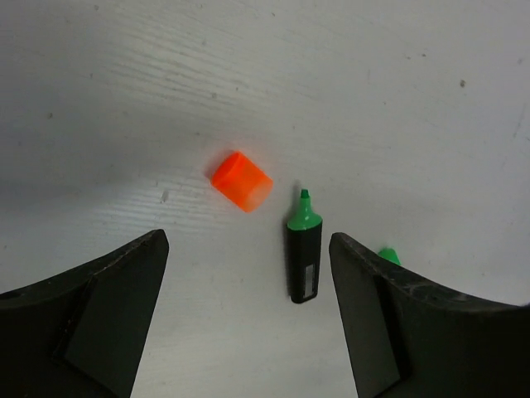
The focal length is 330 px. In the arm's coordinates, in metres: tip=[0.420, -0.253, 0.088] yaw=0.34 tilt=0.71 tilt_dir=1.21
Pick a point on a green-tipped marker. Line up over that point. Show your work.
Green-tipped marker: pixel (304, 227)
Going straight down, the gripper lands at: (201, 197)
Gap right in the image ≈ 0.066 m
Gap up in the image ≈ -0.029 m
Image right, in the arm's axes = (cos(yaw), sin(yaw)) = (cos(0.34), sin(0.34)) = (0.943, 0.333)
Image up, in the arm's axes = (-sin(yaw), cos(yaw)) = (-0.333, 0.943)
Move = gap right * image right + gap up * image up = 0.066 * (0.943, 0.333) + (-0.029) * (-0.333, 0.943) = (0.072, -0.005) m
New position = tip + move = (0.420, -0.253) + (0.072, -0.005) = (0.492, -0.258) m
Length of the move = sqrt(0.072^2 + (-0.005)^2) = 0.072 m
Already lined up (within 0.02 m)? 0.072 >= 0.02, so no
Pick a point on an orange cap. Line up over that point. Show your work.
Orange cap: pixel (238, 178)
Going straight down, the gripper lands at: (201, 197)
Gap right in the image ≈ 0.019 m
Gap up in the image ≈ 0.014 m
Image right, in the arm's axes = (cos(yaw), sin(yaw)) = (cos(0.34), sin(0.34)) = (0.943, 0.333)
Image up, in the arm's axes = (-sin(yaw), cos(yaw)) = (-0.333, 0.943)
Move = gap right * image right + gap up * image up = 0.019 * (0.943, 0.333) + 0.014 * (-0.333, 0.943) = (0.013, 0.020) m
New position = tip + move = (0.420, -0.253) + (0.013, 0.020) = (0.433, -0.233) m
Length of the move = sqrt(0.013^2 + 0.020^2) = 0.024 m
Already lined up (within 0.02 m)? 0.024 >= 0.02, so no
